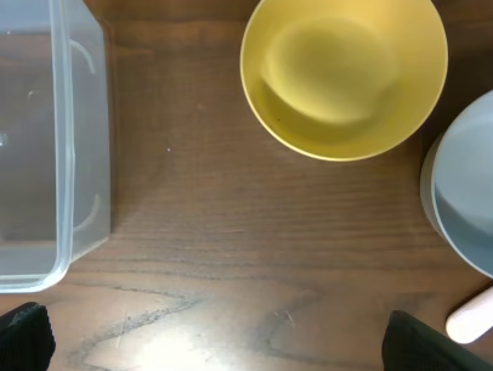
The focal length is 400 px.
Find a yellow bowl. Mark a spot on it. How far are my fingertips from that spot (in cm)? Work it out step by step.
Where the fingertips would meet: at (210, 340), depth: about 9.5 cm
Yellow bowl: at (343, 61), depth: about 27.1 cm
Ahead = object depth - fingertip depth = 27.1 - 9.5 = 17.6 cm
Right of the fingertips: about 9.1 cm
Down from the fingertips: about -12.7 cm
Total distance = sqrt(ahead^2 + right^2 + down^2) = sqrt(17.6^2 + 9.1^2 + (-12.7)^2) = 23.5 cm
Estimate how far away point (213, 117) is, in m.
0.281
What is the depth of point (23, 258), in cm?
29.1
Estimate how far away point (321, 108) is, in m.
0.273
